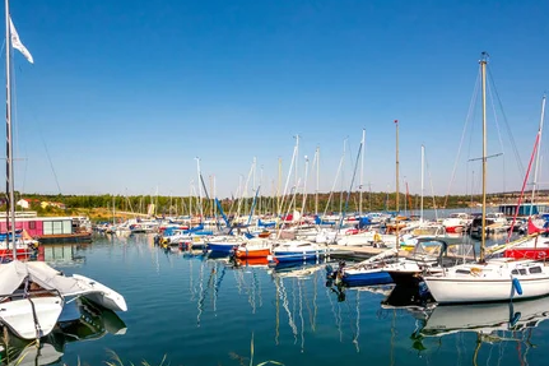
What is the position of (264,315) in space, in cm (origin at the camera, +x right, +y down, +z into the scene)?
(-55, 704, 2183)

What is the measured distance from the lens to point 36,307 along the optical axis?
1531 cm

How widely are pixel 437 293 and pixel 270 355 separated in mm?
11246

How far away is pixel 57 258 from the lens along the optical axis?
47.3 m

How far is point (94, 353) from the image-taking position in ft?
51.3

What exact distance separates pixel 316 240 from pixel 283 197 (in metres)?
9.60

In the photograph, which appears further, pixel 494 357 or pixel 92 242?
pixel 92 242

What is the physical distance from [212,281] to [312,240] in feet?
67.3

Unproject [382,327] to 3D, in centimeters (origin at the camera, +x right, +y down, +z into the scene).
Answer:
(511, 686, 1983)

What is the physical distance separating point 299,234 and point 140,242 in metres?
25.9

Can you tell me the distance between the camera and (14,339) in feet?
52.1

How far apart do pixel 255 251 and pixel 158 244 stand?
24.2 metres

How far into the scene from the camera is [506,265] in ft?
77.2

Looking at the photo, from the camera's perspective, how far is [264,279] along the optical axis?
32.0 meters

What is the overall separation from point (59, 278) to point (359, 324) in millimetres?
14113

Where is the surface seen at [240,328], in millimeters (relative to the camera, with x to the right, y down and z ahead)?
(-1643, 6940, 19555)

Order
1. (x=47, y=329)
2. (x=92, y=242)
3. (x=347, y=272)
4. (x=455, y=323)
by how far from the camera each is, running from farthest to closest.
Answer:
(x=92, y=242)
(x=347, y=272)
(x=455, y=323)
(x=47, y=329)

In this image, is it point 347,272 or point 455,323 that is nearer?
point 455,323

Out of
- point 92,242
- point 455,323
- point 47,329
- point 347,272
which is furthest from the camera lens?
point 92,242

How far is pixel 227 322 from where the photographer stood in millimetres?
20566

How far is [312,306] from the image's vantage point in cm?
2384

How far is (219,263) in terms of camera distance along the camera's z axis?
41.5 metres

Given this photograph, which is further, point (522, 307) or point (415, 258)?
point (415, 258)
